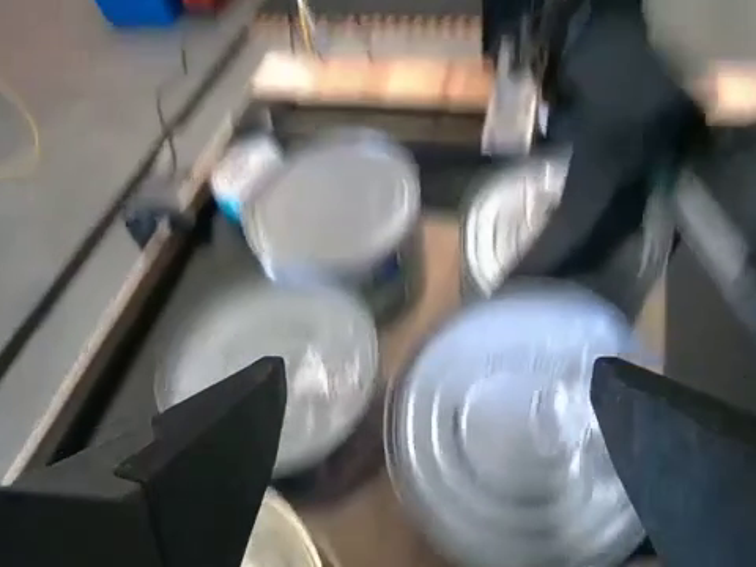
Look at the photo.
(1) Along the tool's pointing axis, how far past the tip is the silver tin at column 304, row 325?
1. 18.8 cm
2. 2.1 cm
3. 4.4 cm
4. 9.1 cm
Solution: 4
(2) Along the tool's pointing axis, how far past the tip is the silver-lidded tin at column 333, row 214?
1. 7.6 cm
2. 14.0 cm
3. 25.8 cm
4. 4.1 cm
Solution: 2
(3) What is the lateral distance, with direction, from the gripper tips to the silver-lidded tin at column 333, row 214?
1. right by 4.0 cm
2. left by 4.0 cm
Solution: 2
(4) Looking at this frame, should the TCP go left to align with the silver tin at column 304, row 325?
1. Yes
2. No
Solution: 1
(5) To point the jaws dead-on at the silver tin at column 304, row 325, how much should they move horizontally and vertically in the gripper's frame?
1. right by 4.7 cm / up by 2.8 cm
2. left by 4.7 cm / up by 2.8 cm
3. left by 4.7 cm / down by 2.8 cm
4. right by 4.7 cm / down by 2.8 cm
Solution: 3
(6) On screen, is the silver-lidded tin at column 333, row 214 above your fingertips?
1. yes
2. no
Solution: 1
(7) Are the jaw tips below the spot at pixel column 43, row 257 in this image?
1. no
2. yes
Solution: 2
